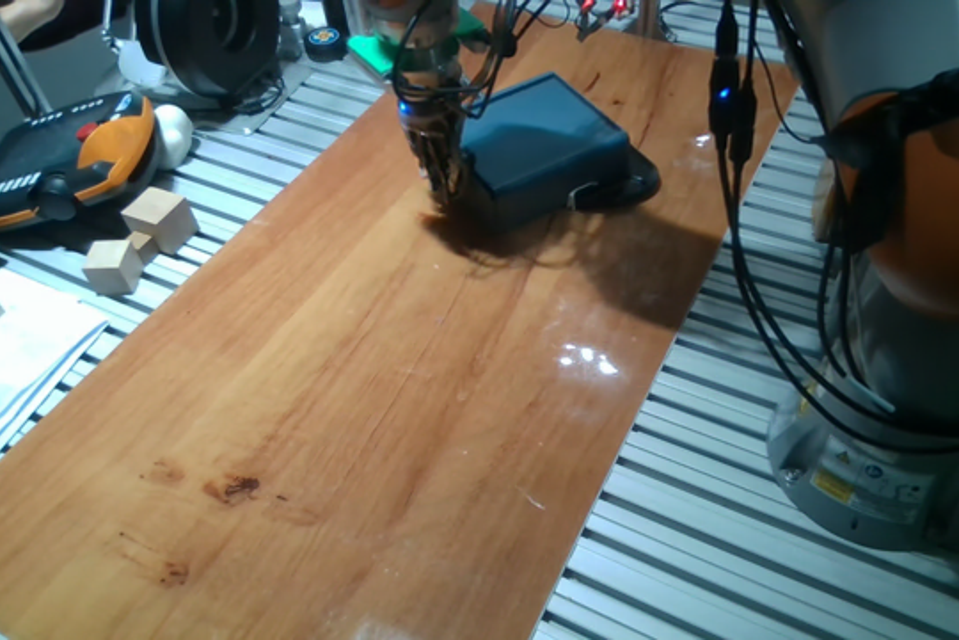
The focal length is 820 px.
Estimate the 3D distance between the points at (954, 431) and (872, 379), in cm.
7.4
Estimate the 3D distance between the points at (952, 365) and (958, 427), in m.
0.052
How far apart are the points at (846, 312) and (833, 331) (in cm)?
2.0
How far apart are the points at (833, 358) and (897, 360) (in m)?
0.055
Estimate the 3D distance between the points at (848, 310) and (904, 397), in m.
0.091
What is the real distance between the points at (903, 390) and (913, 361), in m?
0.025
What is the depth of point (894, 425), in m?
0.675
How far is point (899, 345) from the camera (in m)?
0.670
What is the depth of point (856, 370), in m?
0.685
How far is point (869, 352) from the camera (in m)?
0.682
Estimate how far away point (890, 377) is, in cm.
66.8
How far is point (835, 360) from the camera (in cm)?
70.6
